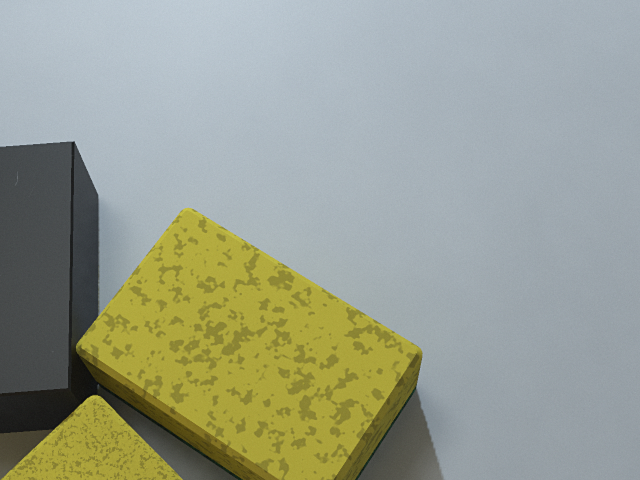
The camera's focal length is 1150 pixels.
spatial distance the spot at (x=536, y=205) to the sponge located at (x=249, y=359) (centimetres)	13.1
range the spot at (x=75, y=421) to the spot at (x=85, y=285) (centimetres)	5.4
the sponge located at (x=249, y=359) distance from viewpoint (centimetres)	36.5
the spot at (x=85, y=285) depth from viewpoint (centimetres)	39.4
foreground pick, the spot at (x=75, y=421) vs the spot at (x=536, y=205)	spot at (x=75, y=421)
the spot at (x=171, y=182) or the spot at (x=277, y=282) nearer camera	spot at (x=277, y=282)
